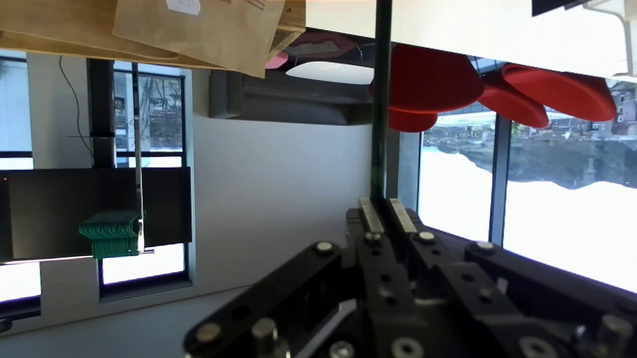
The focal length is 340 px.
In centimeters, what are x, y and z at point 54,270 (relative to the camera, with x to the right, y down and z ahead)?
(-264.5, 94.0, 349.0)

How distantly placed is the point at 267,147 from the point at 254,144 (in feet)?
0.59

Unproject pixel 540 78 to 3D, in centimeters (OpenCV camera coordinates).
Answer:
(148.5, -65.5, 223.2)

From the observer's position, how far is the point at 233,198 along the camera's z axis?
14.115 feet

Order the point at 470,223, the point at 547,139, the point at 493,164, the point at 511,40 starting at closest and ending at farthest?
the point at 511,40
the point at 547,139
the point at 493,164
the point at 470,223

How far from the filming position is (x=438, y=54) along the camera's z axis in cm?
208.4

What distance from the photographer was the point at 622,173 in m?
3.30

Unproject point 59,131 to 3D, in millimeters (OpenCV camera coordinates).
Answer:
(-2325, -437, 3122)

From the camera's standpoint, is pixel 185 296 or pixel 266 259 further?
pixel 266 259

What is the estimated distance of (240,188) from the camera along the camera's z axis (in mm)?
4326

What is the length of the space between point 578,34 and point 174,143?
4157 millimetres

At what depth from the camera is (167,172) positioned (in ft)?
9.79

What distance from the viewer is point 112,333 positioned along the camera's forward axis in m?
3.44

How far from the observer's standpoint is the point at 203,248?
4212 millimetres

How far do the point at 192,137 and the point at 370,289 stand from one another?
425.0 centimetres

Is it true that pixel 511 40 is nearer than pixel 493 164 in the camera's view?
Yes

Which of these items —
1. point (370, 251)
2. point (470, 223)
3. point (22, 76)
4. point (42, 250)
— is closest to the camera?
point (370, 251)

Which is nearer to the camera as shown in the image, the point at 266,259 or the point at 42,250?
the point at 42,250

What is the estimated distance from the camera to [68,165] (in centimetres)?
317.8

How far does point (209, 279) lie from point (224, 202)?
3.274 feet

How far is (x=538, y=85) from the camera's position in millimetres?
2315

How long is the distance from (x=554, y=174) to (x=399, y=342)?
4.58 meters

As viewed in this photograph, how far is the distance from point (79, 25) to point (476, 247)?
240mm
